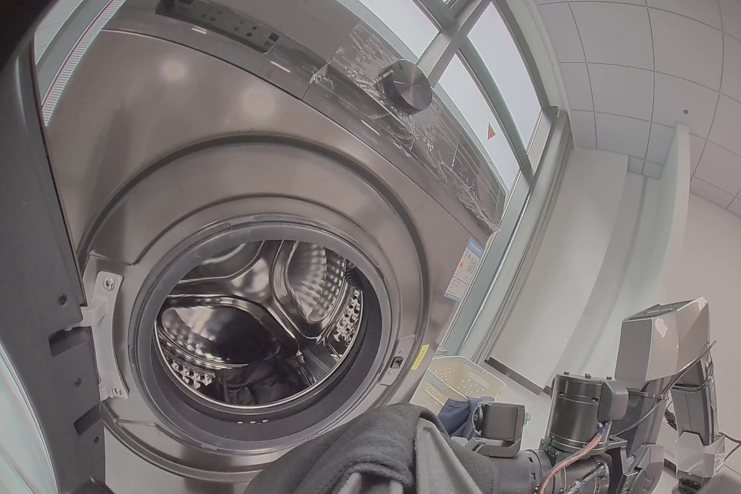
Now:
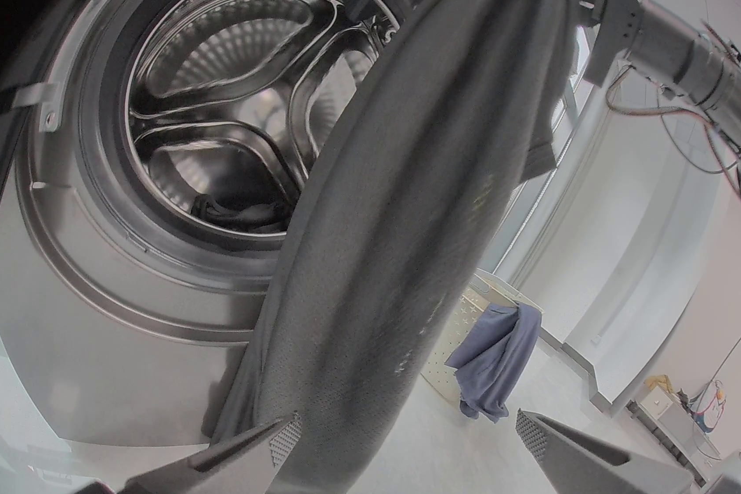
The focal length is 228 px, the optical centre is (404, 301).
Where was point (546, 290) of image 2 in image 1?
[519, 344]
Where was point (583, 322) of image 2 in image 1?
[561, 365]
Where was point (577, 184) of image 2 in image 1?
[538, 238]
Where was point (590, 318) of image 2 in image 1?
[566, 360]
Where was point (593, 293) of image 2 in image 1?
[566, 337]
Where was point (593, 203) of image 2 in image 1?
[555, 252]
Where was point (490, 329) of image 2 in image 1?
[449, 420]
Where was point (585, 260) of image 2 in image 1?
[554, 307]
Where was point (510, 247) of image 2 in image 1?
[482, 306]
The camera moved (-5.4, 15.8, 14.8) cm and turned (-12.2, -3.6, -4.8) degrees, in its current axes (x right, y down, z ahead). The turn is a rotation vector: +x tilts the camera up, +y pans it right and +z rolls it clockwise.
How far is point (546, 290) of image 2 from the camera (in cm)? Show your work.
In image 1: (519, 344)
Lens distortion: too large to triangulate
Depth by eye ≈ 201.5 cm
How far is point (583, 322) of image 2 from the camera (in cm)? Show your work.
In image 1: (561, 365)
Lens distortion: too large to triangulate
Depth by eye ≈ 190.0 cm
